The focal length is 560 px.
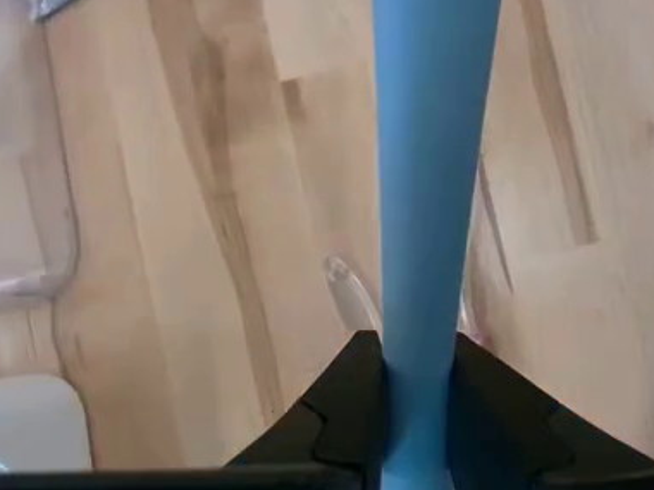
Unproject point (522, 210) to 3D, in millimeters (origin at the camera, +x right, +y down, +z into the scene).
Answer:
(92, -16, 259)

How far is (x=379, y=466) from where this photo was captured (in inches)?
3.14

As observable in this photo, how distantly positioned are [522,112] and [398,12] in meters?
0.212

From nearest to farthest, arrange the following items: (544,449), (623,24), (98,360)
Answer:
(544,449) → (623,24) → (98,360)

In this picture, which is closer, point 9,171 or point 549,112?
point 549,112

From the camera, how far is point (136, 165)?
0.293 metres

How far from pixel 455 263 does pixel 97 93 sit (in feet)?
0.887

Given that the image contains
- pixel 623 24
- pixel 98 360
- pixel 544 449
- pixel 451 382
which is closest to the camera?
pixel 544 449

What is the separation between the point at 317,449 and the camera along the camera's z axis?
62 mm

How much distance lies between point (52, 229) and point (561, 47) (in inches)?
10.67

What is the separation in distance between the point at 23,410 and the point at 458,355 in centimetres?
23.0

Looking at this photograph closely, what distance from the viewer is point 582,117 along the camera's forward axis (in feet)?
0.838

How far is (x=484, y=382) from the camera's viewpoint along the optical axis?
0.263 feet

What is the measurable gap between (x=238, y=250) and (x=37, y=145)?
0.123 metres

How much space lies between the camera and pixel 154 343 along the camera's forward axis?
0.287m

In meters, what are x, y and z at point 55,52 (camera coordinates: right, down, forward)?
(-0.142, -0.101, 0.303)

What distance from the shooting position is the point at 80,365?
11.56 inches

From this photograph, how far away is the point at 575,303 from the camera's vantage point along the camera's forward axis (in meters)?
0.253

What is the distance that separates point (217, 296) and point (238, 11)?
0.144 metres

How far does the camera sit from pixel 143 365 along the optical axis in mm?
288

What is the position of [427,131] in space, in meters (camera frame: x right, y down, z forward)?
(0.013, -0.015, 0.071)

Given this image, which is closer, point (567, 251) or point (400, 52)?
point (400, 52)

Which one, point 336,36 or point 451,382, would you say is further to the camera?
point 336,36
